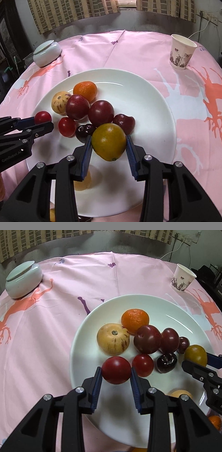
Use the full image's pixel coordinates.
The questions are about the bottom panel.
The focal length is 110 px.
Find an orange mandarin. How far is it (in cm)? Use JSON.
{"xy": [135, 320], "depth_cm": 15.9}
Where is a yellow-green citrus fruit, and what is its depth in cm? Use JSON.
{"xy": [196, 354], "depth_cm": 12.0}
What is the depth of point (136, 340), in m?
0.142
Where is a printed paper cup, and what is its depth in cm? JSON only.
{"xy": [182, 278], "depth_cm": 24.0}
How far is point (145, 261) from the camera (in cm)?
36.7
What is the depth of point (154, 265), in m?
0.362
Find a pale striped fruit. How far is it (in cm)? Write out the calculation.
Location: (113, 338)
Endpoints: (96, 339), (129, 339)
Apparent size = 129 − 96 = 33 px
Real size ≈ 4.4 cm
Distance = focal length × real size / apparent size = 110 × 4.4 / 33 = 14.7 cm
